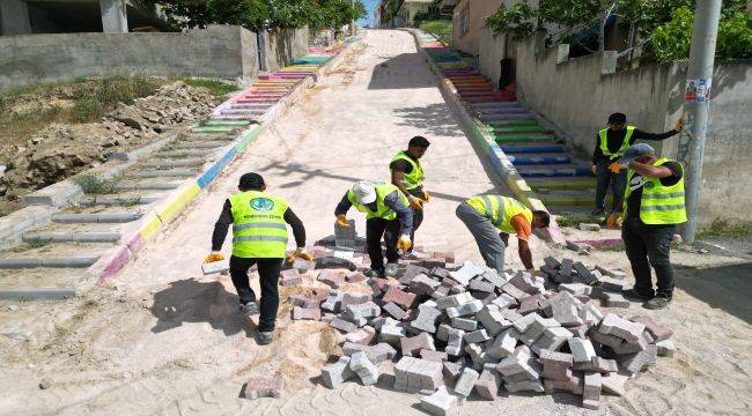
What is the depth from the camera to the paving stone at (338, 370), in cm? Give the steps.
Opposite edges: (320, 379), (350, 363)
Actual size across the line of sight: about 26.0 cm
Apparent size = sqrt((350 - 320)^2 + (379 - 363)^2) = 34 px
Focal length: about 480 px
Distance = focal length * actual size / apparent size = 480 * 26.0 / 34 = 367.1 cm
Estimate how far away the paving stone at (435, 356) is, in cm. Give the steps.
Opposite edges: (419, 353), (447, 357)
Actual size across the line of sight: about 23.3 cm
Apparent size = sqrt((447 - 419)^2 + (357 - 353)^2) = 28 px
Distance = focal length * actual size / apparent size = 480 * 23.3 / 28 = 399.4 cm
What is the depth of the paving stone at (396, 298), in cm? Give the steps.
Opposite edges: (384, 292), (414, 303)
Actual size across the line of sight: about 30.3 cm
Apparent size = sqrt((414 - 384)^2 + (303 - 292)^2) = 32 px
Distance = focal length * actual size / apparent size = 480 * 30.3 / 32 = 454.5 cm
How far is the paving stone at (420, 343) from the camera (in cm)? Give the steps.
Opposite edges: (400, 349), (434, 340)
Actual size across the line of sight: about 28.9 cm
Apparent size = sqrt((434 - 400)^2 + (349 - 340)^2) = 35 px
Distance = focal length * actual size / apparent size = 480 * 28.9 / 35 = 396.3 cm
